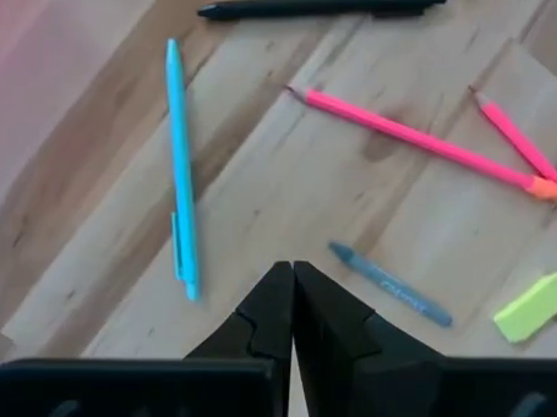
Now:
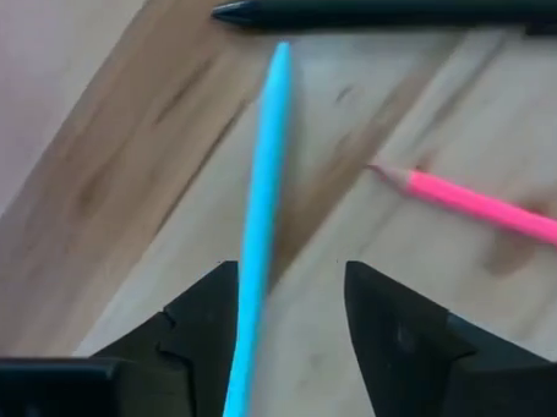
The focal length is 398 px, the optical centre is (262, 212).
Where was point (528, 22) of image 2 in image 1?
[372, 11]
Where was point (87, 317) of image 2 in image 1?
[113, 175]
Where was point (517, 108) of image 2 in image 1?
[373, 58]
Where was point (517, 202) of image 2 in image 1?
[380, 113]
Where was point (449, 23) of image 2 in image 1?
[328, 9]
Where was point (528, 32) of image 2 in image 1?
[375, 15]
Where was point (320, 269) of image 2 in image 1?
[258, 151]
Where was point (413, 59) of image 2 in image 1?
[309, 29]
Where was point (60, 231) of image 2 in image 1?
[101, 120]
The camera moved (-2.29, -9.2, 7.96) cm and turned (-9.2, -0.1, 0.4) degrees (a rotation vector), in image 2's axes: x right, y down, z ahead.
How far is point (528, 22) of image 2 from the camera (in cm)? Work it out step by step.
Same point in image 1: (372, 11)
Lens distortion: small
With the camera's turn undone = (372, 11) rotated by (9.2, 0.1, -0.4) degrees = (382, -78)
Parallax in x = 382 − 528 = -146 px
Pixels from centre = 382 − 262 = 120 px
Depth = (focal length × move right − pixels from centre × move ahead) / parallax = (398 × (-2.29) − 120 × 7.96) / (-146) = (-911.42 − 955.2) / (-146) = -1866.62 / (-146) = 12.8 cm
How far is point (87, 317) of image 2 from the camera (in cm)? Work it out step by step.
Same point in image 1: (113, 175)
Lens distortion: small
With the camera's turn undone = (113, 175) rotated by (9.2, 0.1, -0.4) degrees = (109, 110)
Parallax in y = 110 − 317 = -207 px
Pixels from centre = 110 − 212 = -102 px
Depth = (focal length × move down − pixels from centre × move ahead) / parallax = (398 × (-9.2) − (-102) × 7.96) / (-207) = (-3661.6 − (-811.92)) / (-207) = -2849.68 / (-207) = 13.8 cm
